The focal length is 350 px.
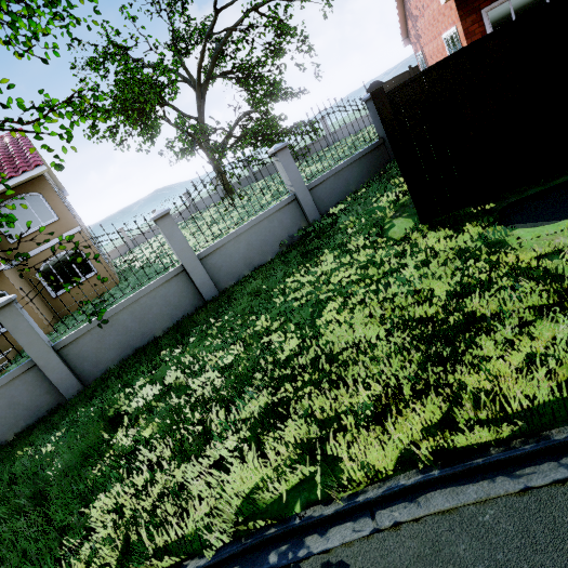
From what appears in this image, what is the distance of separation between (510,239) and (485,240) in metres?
0.32

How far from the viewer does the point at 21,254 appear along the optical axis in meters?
5.82

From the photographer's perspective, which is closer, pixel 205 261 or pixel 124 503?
pixel 124 503

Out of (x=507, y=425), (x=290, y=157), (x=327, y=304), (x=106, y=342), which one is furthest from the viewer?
(x=290, y=157)

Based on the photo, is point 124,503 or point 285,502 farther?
point 124,503

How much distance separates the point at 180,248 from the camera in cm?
823

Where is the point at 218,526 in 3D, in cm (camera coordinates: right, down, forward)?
(-60, 214, 320)

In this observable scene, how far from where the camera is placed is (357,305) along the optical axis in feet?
17.4

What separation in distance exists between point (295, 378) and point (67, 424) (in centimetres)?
455

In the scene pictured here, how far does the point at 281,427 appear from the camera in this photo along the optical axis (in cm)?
387

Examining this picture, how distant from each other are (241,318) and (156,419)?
7.87 feet

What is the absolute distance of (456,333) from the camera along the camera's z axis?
3.87m

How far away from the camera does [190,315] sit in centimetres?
839

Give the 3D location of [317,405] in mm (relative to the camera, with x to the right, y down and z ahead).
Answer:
(342, 1257, 3742)

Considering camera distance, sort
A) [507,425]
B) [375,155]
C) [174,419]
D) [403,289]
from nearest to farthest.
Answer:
[507,425], [174,419], [403,289], [375,155]

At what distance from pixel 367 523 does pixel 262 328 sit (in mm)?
3653

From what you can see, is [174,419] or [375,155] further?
[375,155]

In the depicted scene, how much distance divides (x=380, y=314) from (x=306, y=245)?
438 centimetres

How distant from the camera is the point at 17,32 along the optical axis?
4824mm

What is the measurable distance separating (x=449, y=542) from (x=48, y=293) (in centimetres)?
1794

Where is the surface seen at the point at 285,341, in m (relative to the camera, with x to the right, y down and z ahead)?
(0.01, 0.87, 5.43)

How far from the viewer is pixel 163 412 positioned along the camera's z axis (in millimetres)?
5302

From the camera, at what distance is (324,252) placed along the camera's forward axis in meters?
7.96
